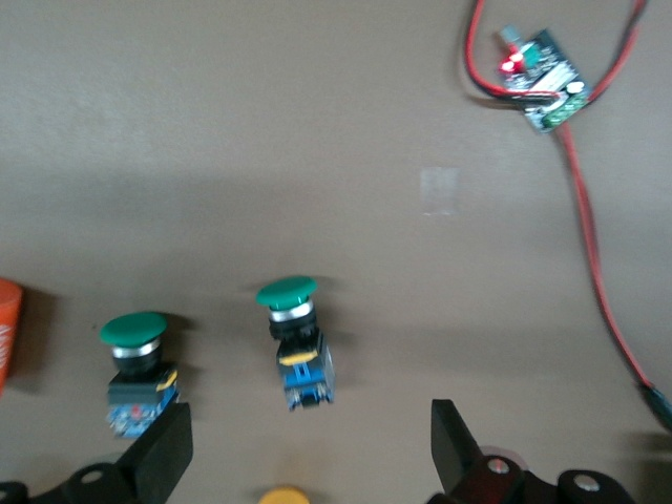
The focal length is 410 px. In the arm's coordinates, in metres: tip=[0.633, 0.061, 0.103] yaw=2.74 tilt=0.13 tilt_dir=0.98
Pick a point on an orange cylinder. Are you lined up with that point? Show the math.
Orange cylinder: at (5, 332)
Going straight down, the gripper lands at: (328, 312)
Offset right in the image ≈ -0.205 m
Offset up in the image ≈ -0.002 m
Image right, in the arm's axes = (cos(yaw), sin(yaw)) = (cos(2.74), sin(2.74)) = (-0.920, 0.391)
Image up, in the arm's axes = (-sin(yaw), cos(yaw)) = (-0.391, -0.920)
Move = offset right × image right + offset up × image up = -0.205 × (-0.920, 0.391) + (-0.002) × (-0.391, -0.920) = (0.189, -0.078) m
Target = tip + move = (0.633, 0.061) + (0.189, -0.078) = (0.822, -0.017) m
Distance to move = √(0.189² + (-0.078)²) = 0.204 m
Lined up (within 0.02 m)? 0.204 ≥ 0.02, so no
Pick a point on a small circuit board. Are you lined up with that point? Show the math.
Small circuit board: at (546, 76)
Going straight down, the gripper lands at: (328, 312)
Offset right in the image ≈ 0.133 m
Offset up in the image ≈ 0.145 m
Image right, in the arm's axes = (cos(yaw), sin(yaw)) = (cos(2.74), sin(2.74)) = (-0.920, 0.391)
Image up, in the arm's axes = (-sin(yaw), cos(yaw)) = (-0.391, -0.920)
Move = offset right × image right + offset up × image up = 0.133 × (-0.920, 0.391) + 0.145 × (-0.391, -0.920) = (-0.179, -0.081) m
Target = tip + move = (0.633, 0.061) + (-0.179, -0.081) = (0.454, -0.020) m
Distance to move = √((-0.179)² + (-0.081)²) = 0.196 m
Lined up (within 0.02 m)? 0.196 ≥ 0.02, so no
